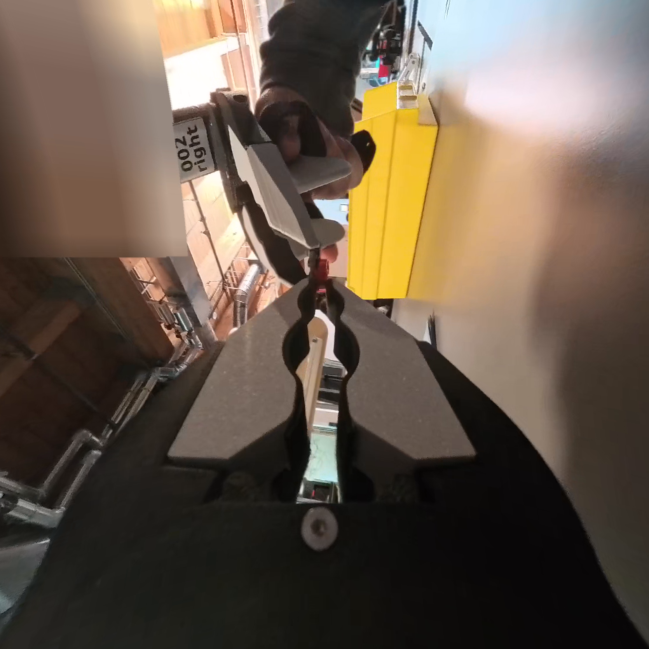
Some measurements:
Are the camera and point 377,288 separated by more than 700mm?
no
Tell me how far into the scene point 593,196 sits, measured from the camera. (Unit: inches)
3.6in
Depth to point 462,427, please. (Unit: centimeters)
7.2cm
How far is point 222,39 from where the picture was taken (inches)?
158.5in
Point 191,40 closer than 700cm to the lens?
yes
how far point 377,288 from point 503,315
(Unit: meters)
0.391m
